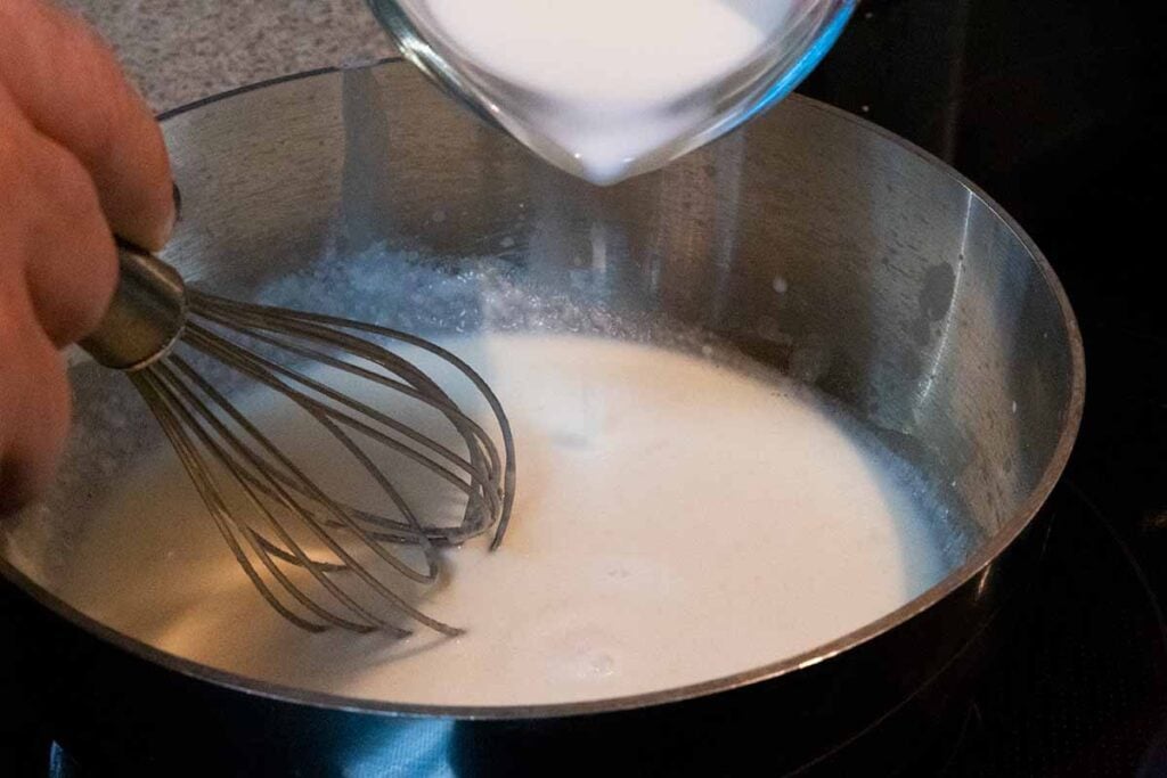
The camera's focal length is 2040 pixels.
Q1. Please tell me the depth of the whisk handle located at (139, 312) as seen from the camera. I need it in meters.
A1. 0.390 meters

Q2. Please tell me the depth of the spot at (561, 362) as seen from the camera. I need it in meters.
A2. 0.551 meters

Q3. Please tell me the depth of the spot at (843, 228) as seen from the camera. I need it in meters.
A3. 0.513 meters

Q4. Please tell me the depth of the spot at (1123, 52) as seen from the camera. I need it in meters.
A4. 0.515 meters

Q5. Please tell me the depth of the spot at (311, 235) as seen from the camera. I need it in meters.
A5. 0.534 meters

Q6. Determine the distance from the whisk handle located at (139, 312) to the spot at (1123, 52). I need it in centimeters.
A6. 26.3 centimeters

